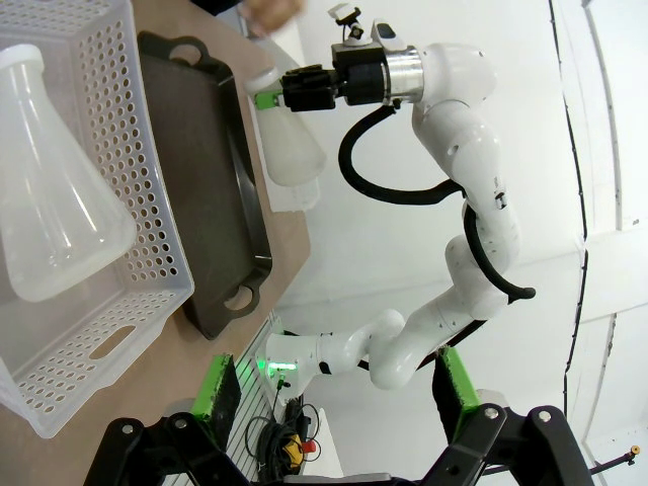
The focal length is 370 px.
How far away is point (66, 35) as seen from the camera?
0.240 meters

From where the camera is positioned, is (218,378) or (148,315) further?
(148,315)

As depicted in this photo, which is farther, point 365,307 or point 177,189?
point 365,307

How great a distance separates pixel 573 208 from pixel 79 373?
6.447 feet

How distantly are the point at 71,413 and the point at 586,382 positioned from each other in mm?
2573

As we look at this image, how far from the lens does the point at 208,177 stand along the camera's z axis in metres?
0.528

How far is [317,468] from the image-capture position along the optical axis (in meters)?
1.213

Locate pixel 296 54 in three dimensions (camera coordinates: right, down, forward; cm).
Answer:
(-11.1, -77.6, 133.1)

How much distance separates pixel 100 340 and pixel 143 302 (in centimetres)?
6.6

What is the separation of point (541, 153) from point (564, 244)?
48.7cm

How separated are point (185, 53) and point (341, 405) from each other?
6.868ft

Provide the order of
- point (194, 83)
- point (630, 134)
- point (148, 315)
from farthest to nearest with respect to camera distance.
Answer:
1. point (630, 134)
2. point (194, 83)
3. point (148, 315)

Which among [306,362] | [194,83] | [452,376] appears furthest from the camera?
[306,362]

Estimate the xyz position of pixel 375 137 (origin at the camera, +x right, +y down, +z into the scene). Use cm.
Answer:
(24.0, -52.0, 166.4)

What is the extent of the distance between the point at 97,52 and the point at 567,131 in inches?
72.82

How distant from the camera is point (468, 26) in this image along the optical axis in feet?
4.540

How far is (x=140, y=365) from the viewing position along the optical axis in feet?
1.074

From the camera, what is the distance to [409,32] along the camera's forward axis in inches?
57.15

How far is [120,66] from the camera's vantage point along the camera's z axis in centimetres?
26.0

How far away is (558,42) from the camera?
130.0cm

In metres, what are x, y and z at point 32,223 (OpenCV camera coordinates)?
(-0.176, -0.015, 0.172)

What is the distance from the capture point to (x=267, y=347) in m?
1.028

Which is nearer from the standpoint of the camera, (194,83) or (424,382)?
(194,83)
